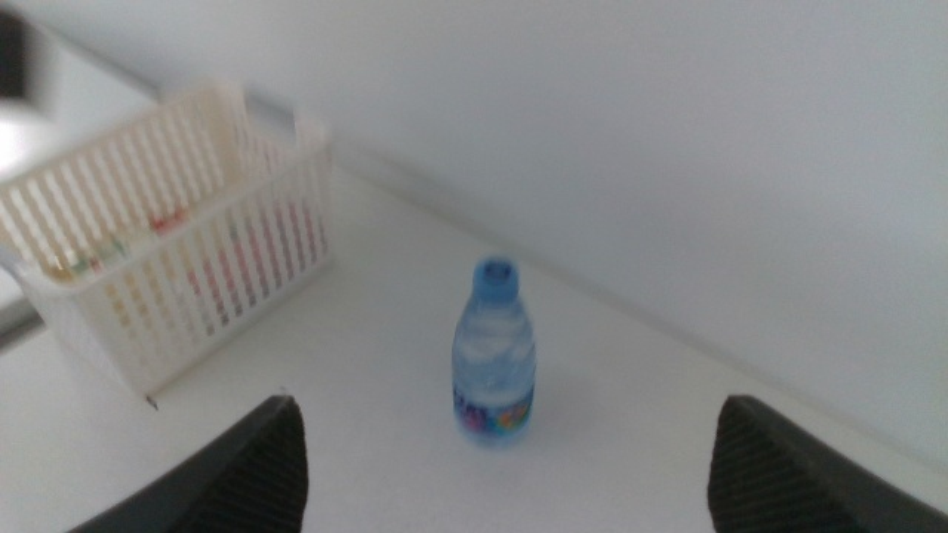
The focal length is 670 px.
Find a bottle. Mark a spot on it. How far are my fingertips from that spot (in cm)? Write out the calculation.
Where the fingertips would meet: at (505, 450), depth ≈ 11.9 cm
Bottle: at (493, 356), depth ≈ 47.2 cm
Forward = object depth - fingertip depth = 47.2 - 11.9 = 35.3 cm
Right of the fingertips ≈ 1.4 cm
Down from the fingertips ≈ 2.9 cm
Distance = sqrt(forward^2 + right^2 + down^2) = sqrt(35.3^2 + 1.4^2 + 2.9^2) = 35.4 cm
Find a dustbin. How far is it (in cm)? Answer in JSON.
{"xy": [177, 253], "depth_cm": 52.2}
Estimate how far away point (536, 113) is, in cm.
60.7
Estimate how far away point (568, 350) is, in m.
0.624
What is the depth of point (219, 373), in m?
0.594
